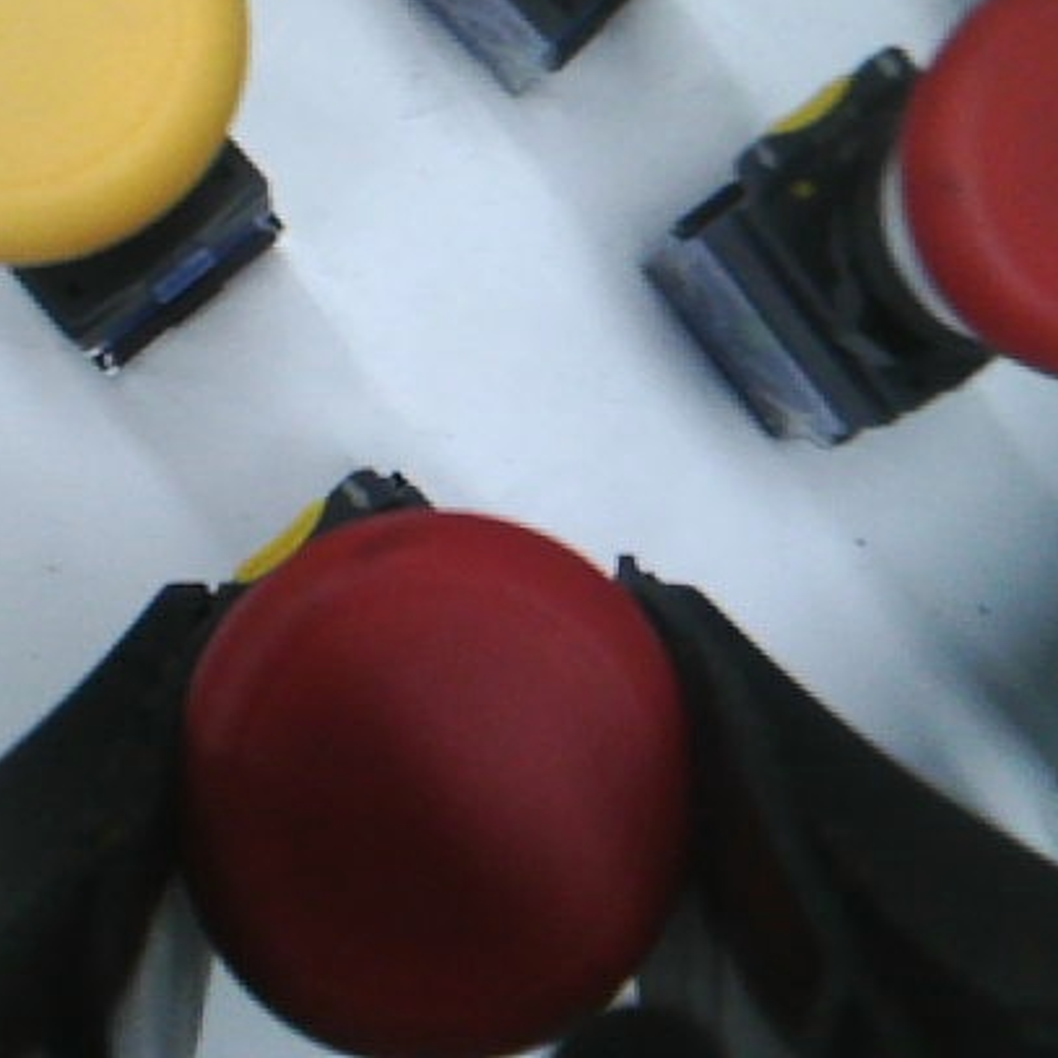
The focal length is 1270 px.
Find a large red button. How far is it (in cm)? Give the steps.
Pixel: (435, 721)
Opposite edges: (189, 781), (688, 790)
Span in the image = sqrt((688 - 189)^2 + (790 - 781)^2) = 499 px
Actual span ≈ 3.7 cm
Distance from the camera = focal length * actual span / span in the image = 1270 * 3.7 / 499 = 9.4 cm
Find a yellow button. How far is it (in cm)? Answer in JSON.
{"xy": [9, 11], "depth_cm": 10.2}
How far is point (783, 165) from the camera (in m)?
0.145
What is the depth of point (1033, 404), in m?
0.189
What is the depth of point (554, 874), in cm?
9.1
